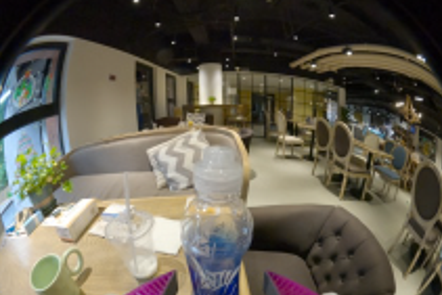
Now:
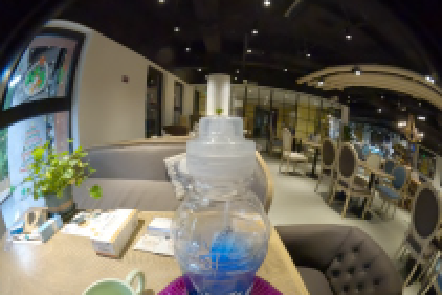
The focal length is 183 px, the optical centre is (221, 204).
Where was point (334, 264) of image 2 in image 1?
[314, 250]
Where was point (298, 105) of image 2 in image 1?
[293, 89]
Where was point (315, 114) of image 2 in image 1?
[311, 97]
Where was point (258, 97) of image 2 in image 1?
[252, 83]
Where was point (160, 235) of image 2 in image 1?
[110, 220]
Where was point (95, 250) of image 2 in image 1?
[59, 236]
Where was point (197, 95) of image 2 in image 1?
[191, 85]
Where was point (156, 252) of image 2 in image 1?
[103, 235]
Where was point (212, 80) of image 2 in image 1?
[203, 70]
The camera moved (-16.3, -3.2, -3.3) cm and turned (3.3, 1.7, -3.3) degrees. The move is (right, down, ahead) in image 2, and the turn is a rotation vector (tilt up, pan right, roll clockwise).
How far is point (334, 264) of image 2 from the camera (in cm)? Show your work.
Match in image 1: (314, 250)
Lens distortion: too large to triangulate
Estimated depth ≈ 65.8 cm
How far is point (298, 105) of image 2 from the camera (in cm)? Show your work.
Match in image 1: (293, 89)
Lens distortion: too large to triangulate
Estimated depth ≈ 548.3 cm
